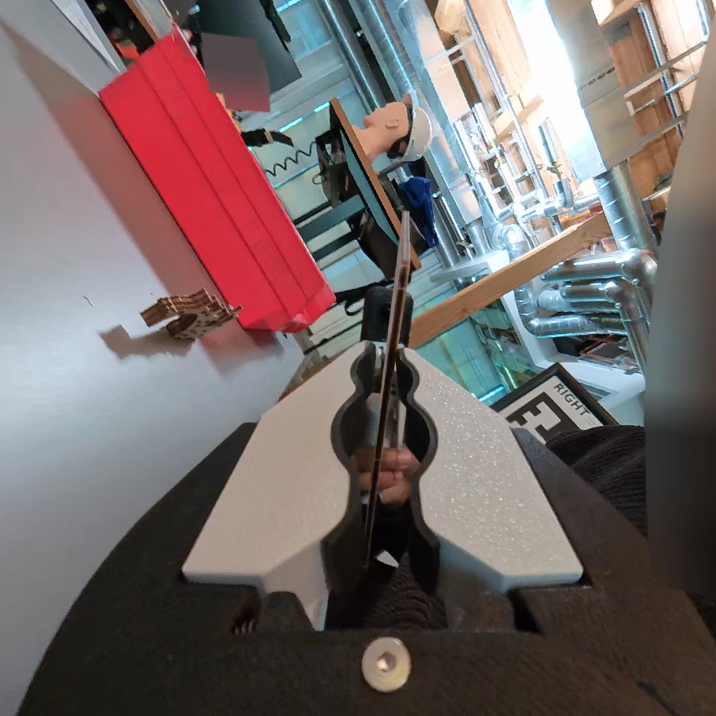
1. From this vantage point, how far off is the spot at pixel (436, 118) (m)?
5.016 metres
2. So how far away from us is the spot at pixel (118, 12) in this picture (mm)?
2436 millimetres
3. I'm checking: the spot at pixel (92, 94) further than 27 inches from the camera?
no
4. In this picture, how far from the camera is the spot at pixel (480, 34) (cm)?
362.9 centimetres
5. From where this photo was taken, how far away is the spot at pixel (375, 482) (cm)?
17.8 centimetres
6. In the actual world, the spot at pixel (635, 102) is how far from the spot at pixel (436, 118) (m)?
2.599 metres
